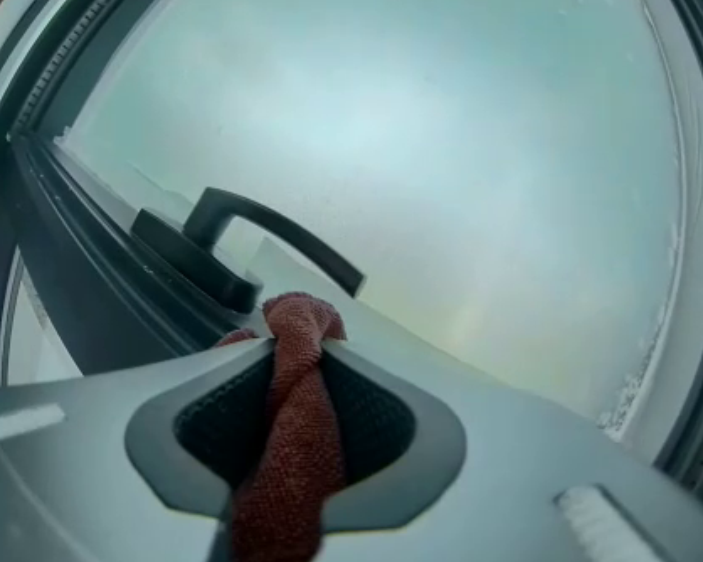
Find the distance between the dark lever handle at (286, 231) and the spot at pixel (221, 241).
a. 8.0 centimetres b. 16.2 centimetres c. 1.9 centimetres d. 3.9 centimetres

a

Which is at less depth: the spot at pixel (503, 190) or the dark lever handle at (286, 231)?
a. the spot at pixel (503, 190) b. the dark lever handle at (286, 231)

b

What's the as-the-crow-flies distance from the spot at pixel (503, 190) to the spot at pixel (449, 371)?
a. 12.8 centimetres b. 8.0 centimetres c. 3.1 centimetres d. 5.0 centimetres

a

